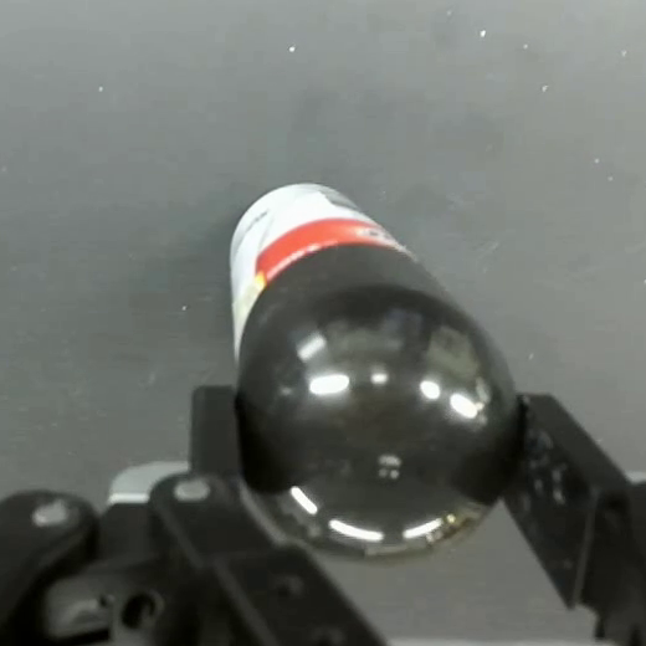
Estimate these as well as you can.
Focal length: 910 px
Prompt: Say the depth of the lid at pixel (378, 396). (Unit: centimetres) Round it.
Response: ~15 centimetres

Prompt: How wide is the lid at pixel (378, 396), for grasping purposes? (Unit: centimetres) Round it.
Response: ~5 centimetres

